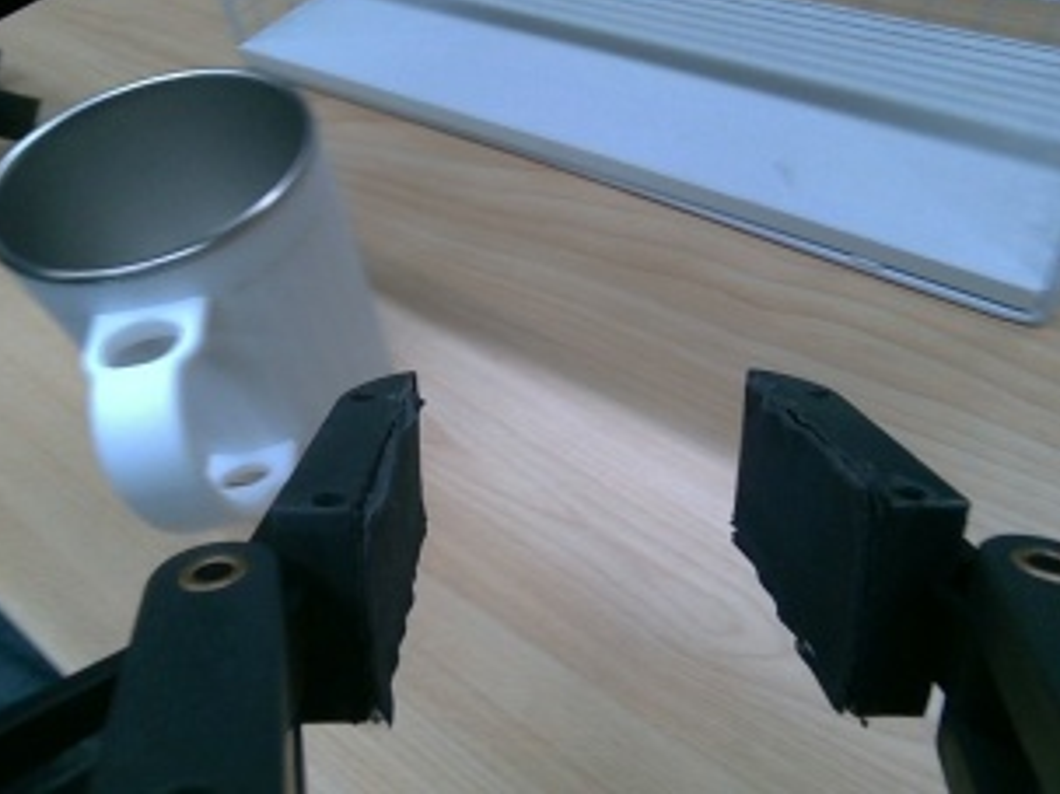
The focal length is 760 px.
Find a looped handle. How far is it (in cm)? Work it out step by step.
Location: (190, 480)
Endpoints: (167, 305), (211, 525)
Span in the image = sqrt((211 - 167)^2 + (525 - 305)^2) = 224 px
Actual span ≈ 5.2 cm
Depth = focal length * actual span / span in the image = 760 * 5.2 / 224 = 17.6 cm
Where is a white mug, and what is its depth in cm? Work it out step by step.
Location: (166, 225)
Endpoints: (80, 356), (344, 219)
Span in the image = sqrt((344 - 80)^2 + (356 - 219)^2) = 297 px
Actual span ≈ 7.3 cm
Depth = focal length * actual span / span in the image = 760 * 7.3 / 297 = 18.7 cm
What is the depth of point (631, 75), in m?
0.34
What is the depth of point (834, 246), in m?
0.28
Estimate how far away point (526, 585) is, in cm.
21.9
